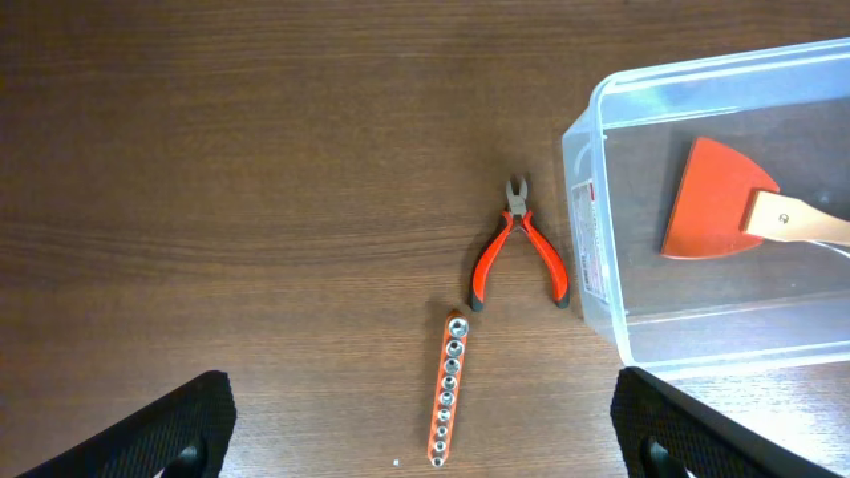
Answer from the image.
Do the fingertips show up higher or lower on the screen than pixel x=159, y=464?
higher
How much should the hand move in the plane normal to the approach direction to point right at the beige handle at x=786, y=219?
right: 27.8 cm and down: 5.9 cm
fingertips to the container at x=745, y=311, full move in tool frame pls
right: 26.4 cm, down: 13.6 cm and forward: 22.1 cm
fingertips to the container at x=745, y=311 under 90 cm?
yes
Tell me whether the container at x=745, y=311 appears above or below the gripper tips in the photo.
above
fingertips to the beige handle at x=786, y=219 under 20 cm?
no
